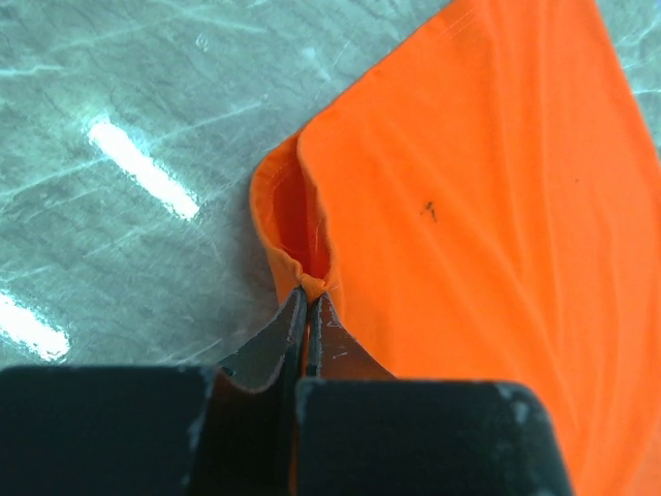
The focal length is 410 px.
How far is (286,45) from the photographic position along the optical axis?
22.7 cm

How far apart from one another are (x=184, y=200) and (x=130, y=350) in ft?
0.257

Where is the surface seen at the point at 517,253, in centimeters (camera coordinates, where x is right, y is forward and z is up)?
(14.9, 31.6, -0.2)

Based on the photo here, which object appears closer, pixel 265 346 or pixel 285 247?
pixel 265 346

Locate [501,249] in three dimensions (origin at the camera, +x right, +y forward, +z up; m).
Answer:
(0.132, 0.308, 0.001)

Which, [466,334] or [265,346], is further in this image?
[466,334]

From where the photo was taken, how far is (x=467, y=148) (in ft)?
0.946

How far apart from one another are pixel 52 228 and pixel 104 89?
0.226ft

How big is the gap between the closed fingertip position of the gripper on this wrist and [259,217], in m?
0.084

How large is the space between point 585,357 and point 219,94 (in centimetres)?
37.4

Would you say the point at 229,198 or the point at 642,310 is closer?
the point at 229,198

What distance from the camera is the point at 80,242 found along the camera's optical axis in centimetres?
18.5

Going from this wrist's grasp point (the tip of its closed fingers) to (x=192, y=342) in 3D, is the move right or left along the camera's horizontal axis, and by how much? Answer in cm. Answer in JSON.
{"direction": "left", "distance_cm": 6.5}

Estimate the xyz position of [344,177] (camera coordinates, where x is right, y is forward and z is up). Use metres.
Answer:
(0.009, 0.243, 0.044)

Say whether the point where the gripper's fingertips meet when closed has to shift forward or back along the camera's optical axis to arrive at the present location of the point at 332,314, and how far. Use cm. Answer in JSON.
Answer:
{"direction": "back", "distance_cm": 3.4}

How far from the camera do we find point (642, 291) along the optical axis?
405mm

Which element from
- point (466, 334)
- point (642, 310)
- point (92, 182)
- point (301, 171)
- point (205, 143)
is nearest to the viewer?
point (92, 182)

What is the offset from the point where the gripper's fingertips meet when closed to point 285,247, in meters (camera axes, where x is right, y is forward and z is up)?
(-0.018, 0.076, 0.019)

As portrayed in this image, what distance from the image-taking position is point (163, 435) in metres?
0.030

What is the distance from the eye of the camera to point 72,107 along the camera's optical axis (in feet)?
0.597

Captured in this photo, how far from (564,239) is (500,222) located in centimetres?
8.3

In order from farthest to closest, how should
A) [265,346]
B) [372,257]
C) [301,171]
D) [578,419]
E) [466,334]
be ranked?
[578,419], [466,334], [372,257], [301,171], [265,346]

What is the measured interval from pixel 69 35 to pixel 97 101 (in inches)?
1.18

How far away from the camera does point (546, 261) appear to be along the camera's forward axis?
33.2 cm

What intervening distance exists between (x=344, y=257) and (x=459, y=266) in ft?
0.310

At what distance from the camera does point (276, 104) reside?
225mm

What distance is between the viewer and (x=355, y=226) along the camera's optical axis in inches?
9.78
